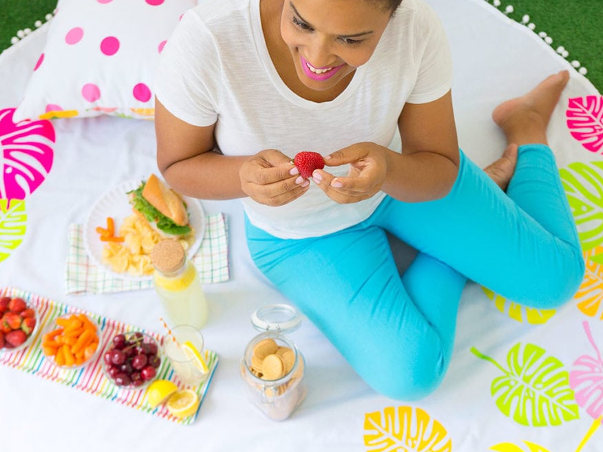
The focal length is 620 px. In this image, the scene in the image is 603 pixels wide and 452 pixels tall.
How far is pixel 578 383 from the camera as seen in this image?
125cm

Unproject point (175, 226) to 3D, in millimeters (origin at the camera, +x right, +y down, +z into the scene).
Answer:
(-282, 0, 1371)

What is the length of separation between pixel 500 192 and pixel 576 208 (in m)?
0.30

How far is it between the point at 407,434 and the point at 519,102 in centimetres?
87

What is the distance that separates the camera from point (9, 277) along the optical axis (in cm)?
135

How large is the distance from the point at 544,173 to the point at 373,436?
0.70 meters

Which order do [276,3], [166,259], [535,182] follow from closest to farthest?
[276,3] < [166,259] < [535,182]

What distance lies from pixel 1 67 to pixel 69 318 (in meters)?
0.79

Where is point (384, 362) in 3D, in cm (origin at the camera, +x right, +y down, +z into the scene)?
(16, 26, 117)

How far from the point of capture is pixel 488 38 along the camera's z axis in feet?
5.61

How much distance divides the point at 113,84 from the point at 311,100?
66 centimetres

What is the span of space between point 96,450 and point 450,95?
935 millimetres

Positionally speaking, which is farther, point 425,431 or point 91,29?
point 91,29

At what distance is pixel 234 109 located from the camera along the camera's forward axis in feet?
3.13

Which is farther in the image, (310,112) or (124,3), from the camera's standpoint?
(124,3)

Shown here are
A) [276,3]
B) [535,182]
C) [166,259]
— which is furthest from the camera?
[535,182]

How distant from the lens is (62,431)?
1.20m

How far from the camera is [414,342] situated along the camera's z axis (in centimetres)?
117

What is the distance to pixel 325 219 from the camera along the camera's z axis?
1177 mm

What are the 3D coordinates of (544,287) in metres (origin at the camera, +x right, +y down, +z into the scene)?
(0.49, 0.12, 1.26)

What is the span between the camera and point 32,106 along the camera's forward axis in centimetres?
145

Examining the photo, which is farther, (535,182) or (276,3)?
(535,182)

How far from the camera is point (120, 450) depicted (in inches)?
46.7
